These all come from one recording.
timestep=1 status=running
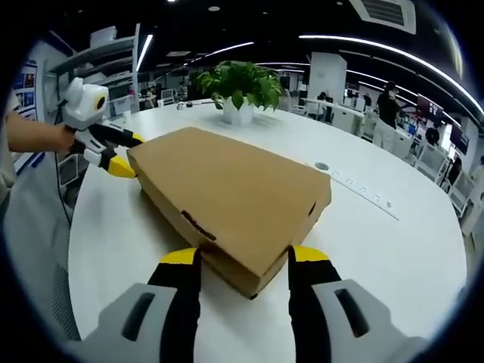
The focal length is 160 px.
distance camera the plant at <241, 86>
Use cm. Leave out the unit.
54.6

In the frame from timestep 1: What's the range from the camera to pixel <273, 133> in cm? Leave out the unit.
59.2

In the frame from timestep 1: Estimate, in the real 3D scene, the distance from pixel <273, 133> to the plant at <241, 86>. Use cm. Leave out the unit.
22.8

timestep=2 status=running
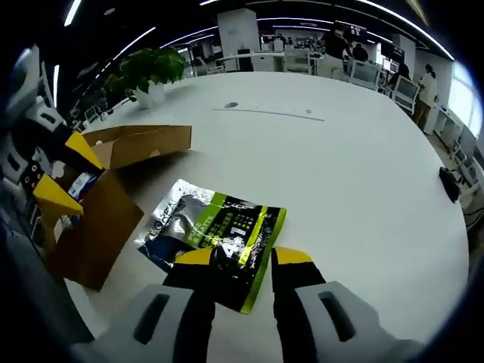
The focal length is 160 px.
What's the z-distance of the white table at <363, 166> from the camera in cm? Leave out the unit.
20.9

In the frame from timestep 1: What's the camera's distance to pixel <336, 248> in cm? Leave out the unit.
18.8

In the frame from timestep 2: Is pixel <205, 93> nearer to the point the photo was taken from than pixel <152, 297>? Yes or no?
No.

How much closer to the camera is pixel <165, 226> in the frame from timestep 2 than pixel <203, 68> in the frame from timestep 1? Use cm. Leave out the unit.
514.1

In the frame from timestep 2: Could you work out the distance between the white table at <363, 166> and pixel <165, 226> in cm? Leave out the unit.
30.9

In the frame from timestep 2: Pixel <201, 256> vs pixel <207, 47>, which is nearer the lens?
pixel <201, 256>

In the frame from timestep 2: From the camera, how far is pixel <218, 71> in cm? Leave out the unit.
317.7

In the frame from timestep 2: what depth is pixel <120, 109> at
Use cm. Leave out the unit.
84.5

